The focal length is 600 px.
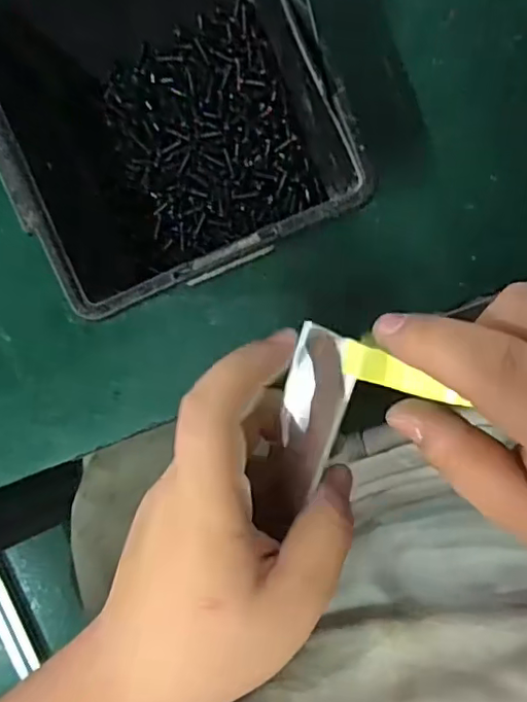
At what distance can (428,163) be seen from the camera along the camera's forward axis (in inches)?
11.01

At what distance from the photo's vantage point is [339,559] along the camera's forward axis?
210 millimetres

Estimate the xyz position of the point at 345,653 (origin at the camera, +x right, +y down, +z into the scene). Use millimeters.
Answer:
(36, 133, 240)

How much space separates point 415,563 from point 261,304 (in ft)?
0.472

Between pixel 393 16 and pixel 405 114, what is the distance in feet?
0.132

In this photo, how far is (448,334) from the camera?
0.172 meters

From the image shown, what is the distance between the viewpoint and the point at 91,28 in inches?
11.28

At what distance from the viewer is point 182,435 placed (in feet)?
0.638

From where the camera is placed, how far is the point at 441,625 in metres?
0.236

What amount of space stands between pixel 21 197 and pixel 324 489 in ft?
0.493

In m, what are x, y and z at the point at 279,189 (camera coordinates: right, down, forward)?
(0.009, -0.065, 0.278)

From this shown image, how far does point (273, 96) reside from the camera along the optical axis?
27.9 centimetres

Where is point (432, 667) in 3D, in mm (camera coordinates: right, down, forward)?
(69, 129, 219)

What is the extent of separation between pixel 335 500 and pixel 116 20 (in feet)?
0.711

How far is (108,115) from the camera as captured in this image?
0.287m

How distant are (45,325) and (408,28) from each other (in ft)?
0.678

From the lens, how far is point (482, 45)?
11.08 inches
